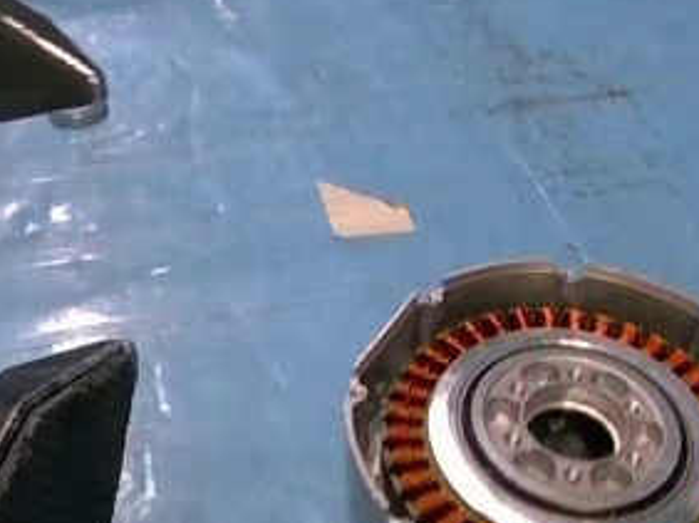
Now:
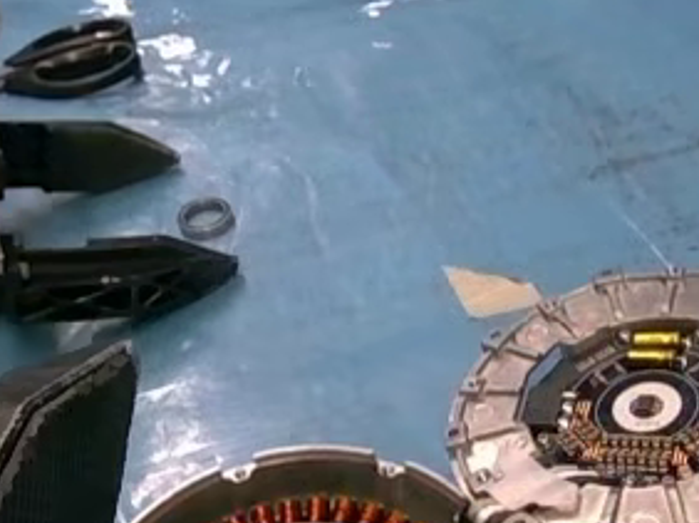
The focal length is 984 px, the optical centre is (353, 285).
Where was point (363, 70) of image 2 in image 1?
out of view
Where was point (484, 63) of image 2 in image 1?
out of view
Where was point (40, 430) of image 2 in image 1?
on the gripper
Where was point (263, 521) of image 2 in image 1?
hidden
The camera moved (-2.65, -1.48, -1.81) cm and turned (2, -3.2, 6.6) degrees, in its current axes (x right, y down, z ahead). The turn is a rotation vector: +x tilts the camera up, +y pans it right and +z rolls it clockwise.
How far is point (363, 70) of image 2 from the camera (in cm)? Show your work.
Match in image 1: out of view, so can't triangulate
Estimated depth ≈ 43.2 cm
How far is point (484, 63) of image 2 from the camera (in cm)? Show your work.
Match in image 1: out of view, so can't triangulate
Estimated depth ≈ 42.7 cm
